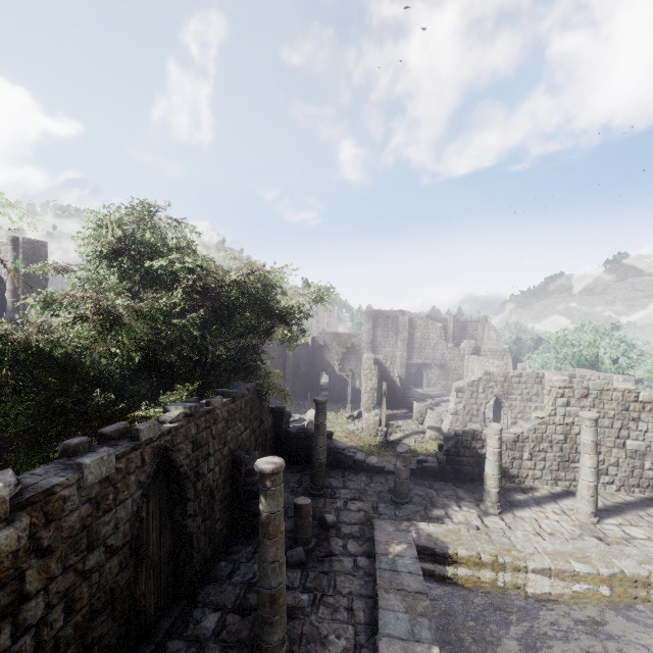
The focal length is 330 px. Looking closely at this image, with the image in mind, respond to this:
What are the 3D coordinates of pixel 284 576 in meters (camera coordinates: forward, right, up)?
(6.84, -0.89, -5.25)

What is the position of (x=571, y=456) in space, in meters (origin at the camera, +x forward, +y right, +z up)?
(14.76, 11.09, -5.88)

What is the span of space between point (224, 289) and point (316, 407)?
20.1ft

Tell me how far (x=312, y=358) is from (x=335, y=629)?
39.8m

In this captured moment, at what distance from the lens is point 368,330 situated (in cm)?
4706

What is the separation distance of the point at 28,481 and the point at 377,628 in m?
7.66

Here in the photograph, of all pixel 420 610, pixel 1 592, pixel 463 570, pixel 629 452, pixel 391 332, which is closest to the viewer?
pixel 1 592

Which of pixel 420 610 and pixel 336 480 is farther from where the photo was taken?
pixel 336 480

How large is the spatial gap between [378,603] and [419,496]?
6.43 metres

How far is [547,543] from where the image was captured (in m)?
10.5

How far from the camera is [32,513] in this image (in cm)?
430

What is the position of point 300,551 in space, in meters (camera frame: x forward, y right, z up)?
(9.58, -0.76, -6.60)

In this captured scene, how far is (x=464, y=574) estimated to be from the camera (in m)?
9.70

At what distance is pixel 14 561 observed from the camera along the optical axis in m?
4.10

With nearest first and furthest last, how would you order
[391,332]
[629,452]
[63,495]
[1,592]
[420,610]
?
[1,592] → [63,495] → [420,610] → [629,452] → [391,332]

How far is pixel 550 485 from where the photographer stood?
14.9m

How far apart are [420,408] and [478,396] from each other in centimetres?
612

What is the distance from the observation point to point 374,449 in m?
23.8

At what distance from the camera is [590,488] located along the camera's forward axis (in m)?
12.2

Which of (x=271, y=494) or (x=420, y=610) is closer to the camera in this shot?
(x=271, y=494)

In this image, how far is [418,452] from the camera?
2406 centimetres

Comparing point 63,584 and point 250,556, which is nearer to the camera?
point 63,584

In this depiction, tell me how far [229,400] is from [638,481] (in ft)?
58.7
